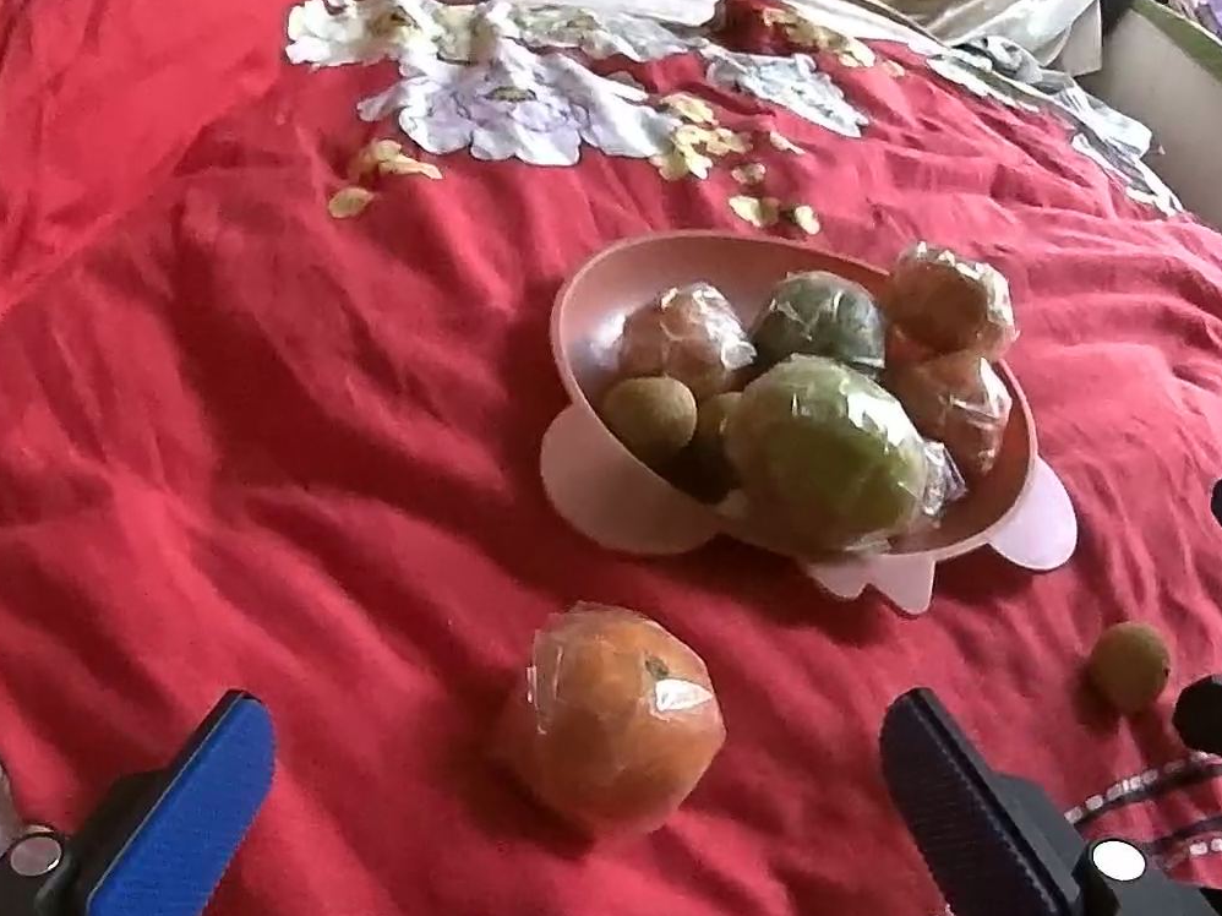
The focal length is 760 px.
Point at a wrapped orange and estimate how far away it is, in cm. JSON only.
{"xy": [609, 721], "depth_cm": 12.2}
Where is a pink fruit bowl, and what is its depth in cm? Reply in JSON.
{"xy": [594, 303], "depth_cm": 21.6}
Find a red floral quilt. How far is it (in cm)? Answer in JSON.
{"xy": [208, 450], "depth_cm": 18.5}
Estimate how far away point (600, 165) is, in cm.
29.0
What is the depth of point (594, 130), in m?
0.309
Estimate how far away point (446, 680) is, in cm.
15.1
